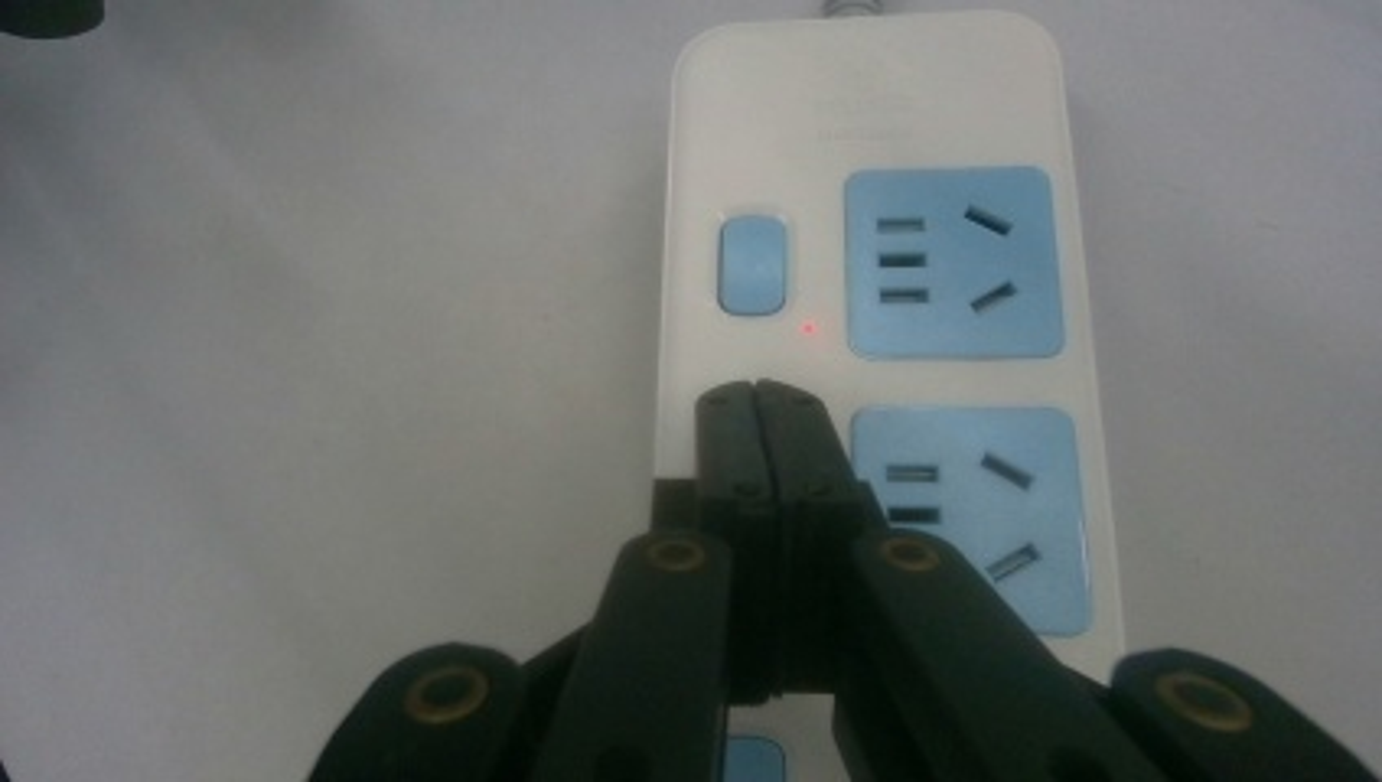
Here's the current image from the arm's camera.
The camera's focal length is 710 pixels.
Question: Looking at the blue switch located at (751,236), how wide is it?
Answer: 1.1 cm

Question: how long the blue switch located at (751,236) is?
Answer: 1.7 cm

